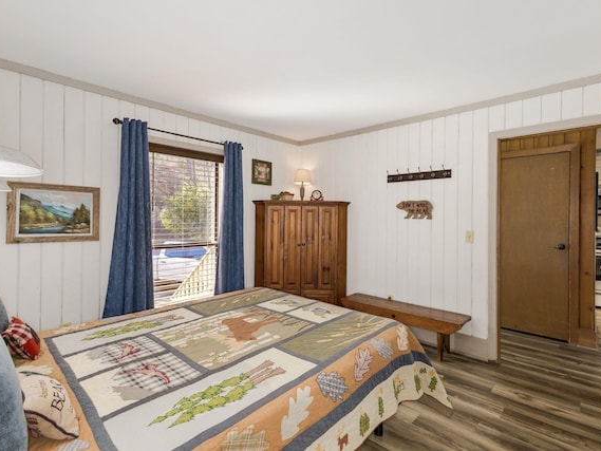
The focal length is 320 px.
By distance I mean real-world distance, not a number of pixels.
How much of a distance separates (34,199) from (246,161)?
2.24 metres

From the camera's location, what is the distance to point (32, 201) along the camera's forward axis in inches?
99.9

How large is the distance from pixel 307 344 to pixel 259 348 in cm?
29

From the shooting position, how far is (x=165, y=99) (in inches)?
125

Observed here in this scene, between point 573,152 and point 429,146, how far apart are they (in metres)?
1.67

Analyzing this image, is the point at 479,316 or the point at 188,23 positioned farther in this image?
the point at 479,316

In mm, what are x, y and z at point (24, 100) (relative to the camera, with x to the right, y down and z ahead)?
(-2151, -972, 2481)

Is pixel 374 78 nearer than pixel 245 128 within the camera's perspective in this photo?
Yes

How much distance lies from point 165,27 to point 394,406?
8.84ft

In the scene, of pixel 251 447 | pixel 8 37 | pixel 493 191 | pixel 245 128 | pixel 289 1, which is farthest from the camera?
pixel 245 128

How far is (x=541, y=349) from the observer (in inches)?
143

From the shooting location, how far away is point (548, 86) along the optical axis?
2.88m

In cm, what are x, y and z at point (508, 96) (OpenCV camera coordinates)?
(197, -122, 311)

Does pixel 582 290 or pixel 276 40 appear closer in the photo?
pixel 276 40

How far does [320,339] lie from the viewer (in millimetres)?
2021

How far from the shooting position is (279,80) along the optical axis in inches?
109

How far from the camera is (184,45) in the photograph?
2198 millimetres

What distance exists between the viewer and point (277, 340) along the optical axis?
1.98 m

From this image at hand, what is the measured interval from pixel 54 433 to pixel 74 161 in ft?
7.78

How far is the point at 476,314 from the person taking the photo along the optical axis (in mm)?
3333

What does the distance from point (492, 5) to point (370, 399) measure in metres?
2.26

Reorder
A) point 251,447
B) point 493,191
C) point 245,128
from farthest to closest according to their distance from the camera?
point 245,128, point 493,191, point 251,447

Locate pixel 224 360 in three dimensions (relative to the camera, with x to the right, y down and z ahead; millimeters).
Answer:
(-400, 710, 1694)
